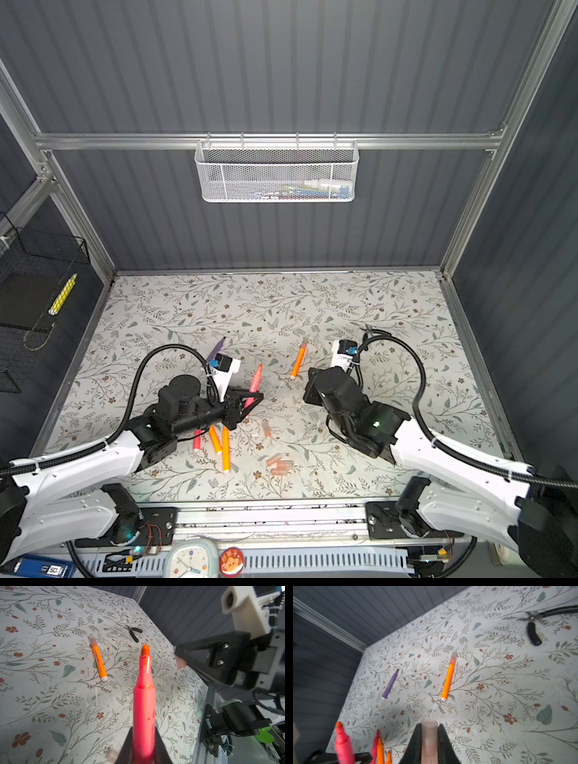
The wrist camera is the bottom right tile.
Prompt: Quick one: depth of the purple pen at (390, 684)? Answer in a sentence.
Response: The z-distance from the camera to the purple pen at (390, 684) is 39.8 cm.

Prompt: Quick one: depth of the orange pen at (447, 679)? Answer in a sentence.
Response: The z-distance from the camera to the orange pen at (447, 679) is 27.0 cm.

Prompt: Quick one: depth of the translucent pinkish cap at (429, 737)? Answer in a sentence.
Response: The z-distance from the camera to the translucent pinkish cap at (429, 737) is 7.9 cm.

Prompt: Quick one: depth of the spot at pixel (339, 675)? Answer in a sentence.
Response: The z-distance from the camera to the spot at pixel (339, 675) is 61.4 cm.

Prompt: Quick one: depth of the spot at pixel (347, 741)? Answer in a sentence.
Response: The z-distance from the camera to the spot at pixel (347, 741) is 13.1 cm.

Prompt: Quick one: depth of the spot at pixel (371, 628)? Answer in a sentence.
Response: The z-distance from the camera to the spot at pixel (371, 628) is 63.7 cm.

